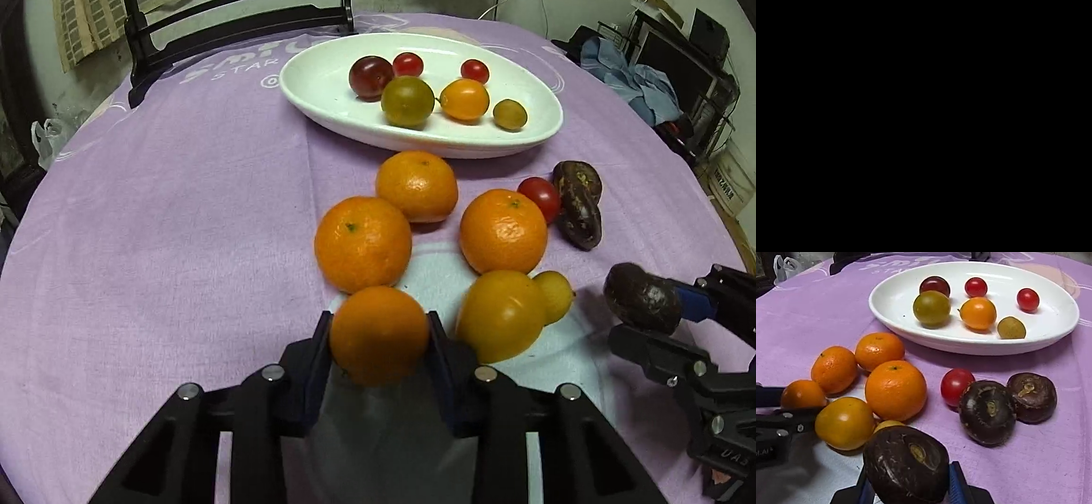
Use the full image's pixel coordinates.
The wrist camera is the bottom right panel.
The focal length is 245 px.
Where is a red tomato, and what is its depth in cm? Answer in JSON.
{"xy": [957, 387], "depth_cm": 17.2}
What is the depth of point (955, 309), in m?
0.28
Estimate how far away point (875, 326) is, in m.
0.28
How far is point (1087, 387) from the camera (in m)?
0.18
